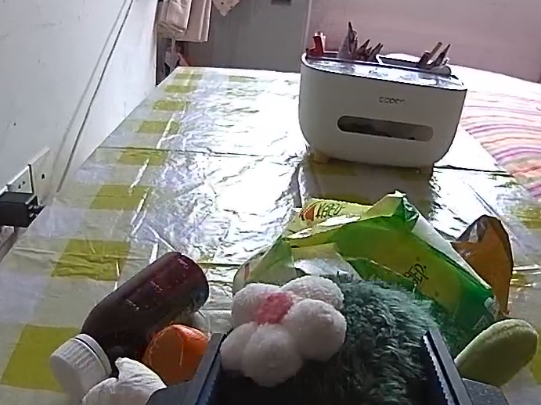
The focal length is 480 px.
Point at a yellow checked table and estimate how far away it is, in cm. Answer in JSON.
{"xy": [165, 187], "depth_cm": 47.7}
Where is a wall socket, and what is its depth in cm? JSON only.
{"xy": [19, 182], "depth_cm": 70.1}
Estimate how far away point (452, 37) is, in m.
2.665
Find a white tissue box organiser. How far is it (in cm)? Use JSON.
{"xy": [380, 109], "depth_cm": 53.5}
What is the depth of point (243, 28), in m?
2.008
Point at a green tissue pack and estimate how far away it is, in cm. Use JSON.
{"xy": [400, 257], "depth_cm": 24.9}
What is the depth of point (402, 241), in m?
0.252
